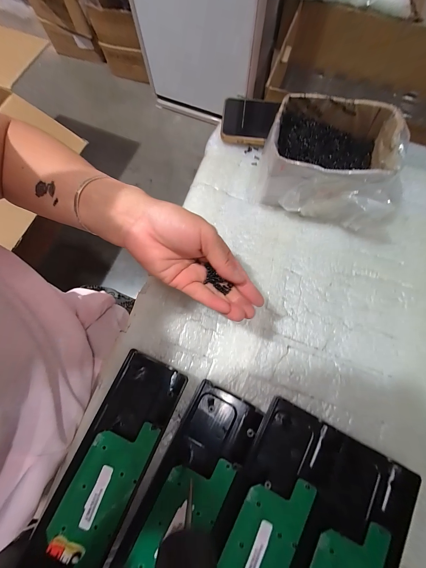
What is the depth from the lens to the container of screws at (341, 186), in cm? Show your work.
Opposite edges: (260, 161), (403, 161)
True size across the line of sight ~ 16.4 cm
Size in pixels = 403 - 260 = 143 px
Focal length ~ 240 px
Depth = focal length * true size / size in pixels = 240 * 16.4 / 143 = 27.5 cm
